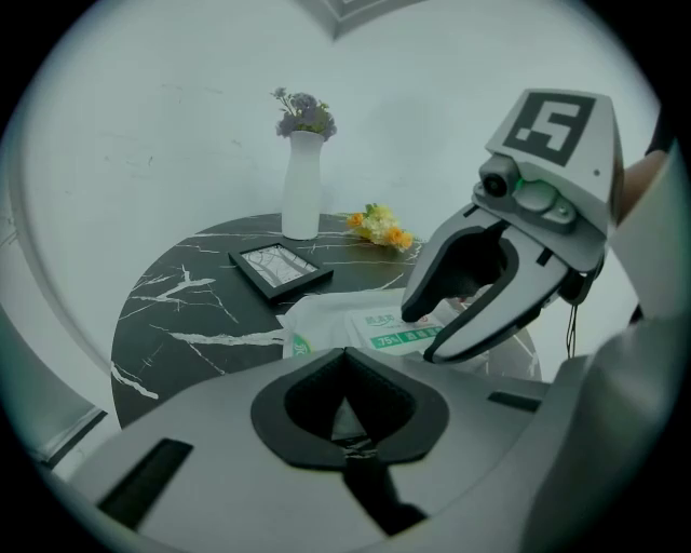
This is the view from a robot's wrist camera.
- distance from camera to point <444, 211>? A rough figure will do. Don't use digits.
- fifty-four centimetres
- distance from camera to point <466, 275>? A rough figure will do. Don't use digits.
- thirteen centimetres
- distance from camera to point <236, 184>? A rough figure will do. Don't use digits.
- forty-one centimetres
